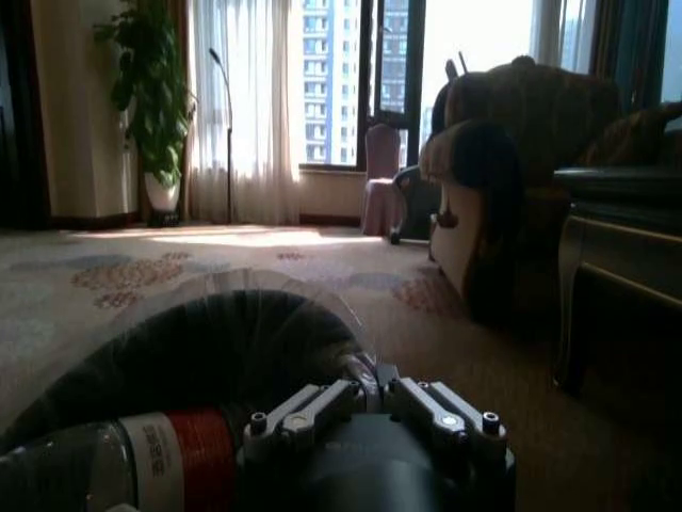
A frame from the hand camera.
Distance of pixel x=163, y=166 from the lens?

326.9 centimetres from the camera.

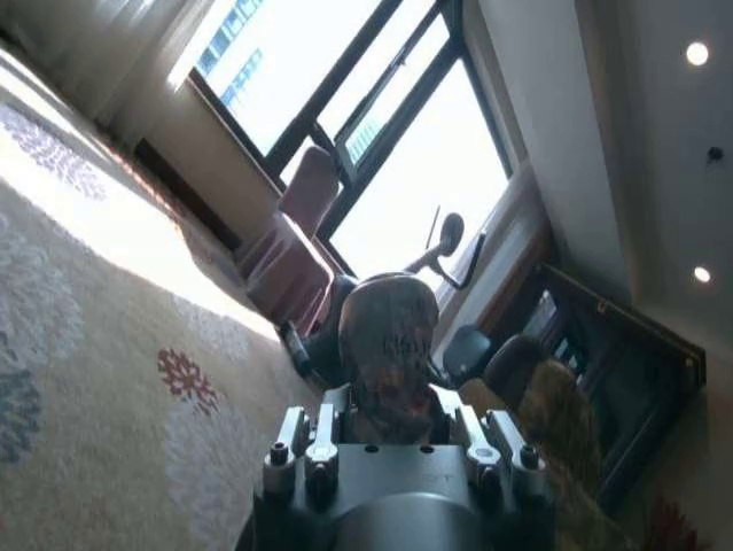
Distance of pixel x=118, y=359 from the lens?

90.5 centimetres from the camera.

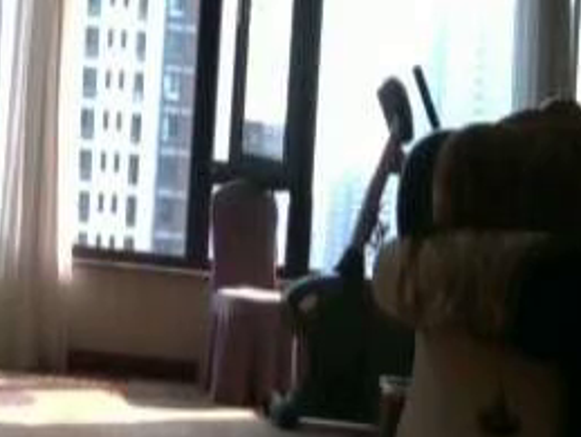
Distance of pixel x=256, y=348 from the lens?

355.8 centimetres from the camera.

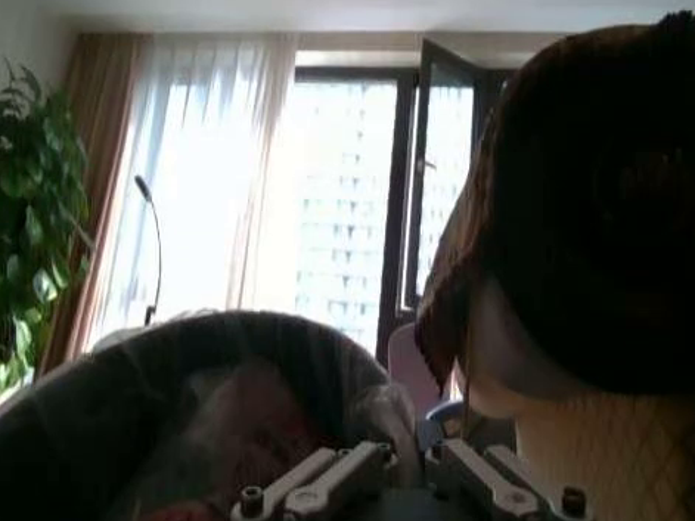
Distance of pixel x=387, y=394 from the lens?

24.1 centimetres from the camera.

